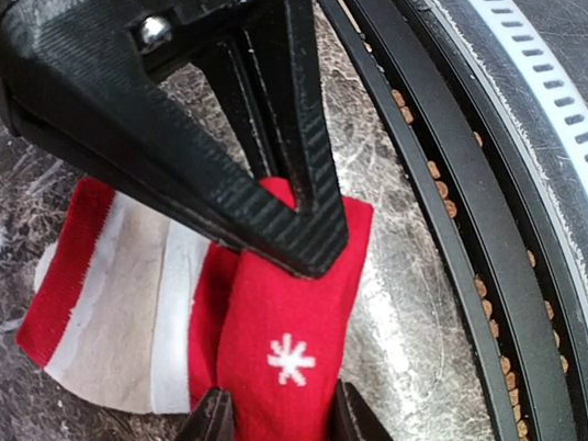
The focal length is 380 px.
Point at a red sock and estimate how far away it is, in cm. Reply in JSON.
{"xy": [283, 336], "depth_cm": 8.0}
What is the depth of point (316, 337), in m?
0.08
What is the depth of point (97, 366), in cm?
11.0
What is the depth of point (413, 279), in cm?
12.6
